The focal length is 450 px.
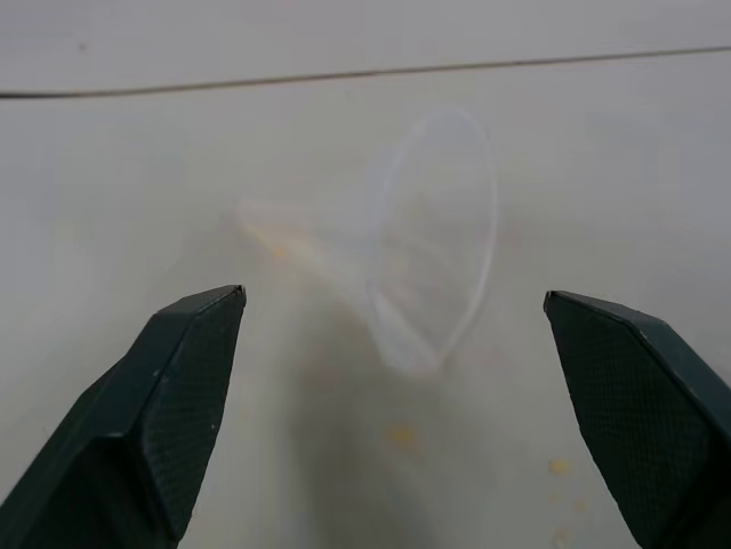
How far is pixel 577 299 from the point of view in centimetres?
9.1

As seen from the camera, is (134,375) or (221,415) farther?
(221,415)

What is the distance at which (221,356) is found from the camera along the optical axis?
8.4 cm

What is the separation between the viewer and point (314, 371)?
0.400 ft

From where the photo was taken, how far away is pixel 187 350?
69 mm

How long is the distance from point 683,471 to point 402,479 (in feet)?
0.209

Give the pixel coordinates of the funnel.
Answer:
[427,240]

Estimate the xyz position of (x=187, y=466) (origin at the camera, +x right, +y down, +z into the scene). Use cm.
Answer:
(-2.7, 2.9, 6.9)

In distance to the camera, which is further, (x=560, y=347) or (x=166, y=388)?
(x=560, y=347)

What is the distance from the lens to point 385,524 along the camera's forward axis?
103mm

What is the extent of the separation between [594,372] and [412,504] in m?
0.053

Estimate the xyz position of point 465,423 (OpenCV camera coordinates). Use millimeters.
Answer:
(26, 39, 117)

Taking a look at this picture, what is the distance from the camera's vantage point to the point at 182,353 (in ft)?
0.219

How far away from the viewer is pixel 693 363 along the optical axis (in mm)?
65

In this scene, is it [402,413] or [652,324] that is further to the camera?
[402,413]

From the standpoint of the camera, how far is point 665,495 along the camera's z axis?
64mm
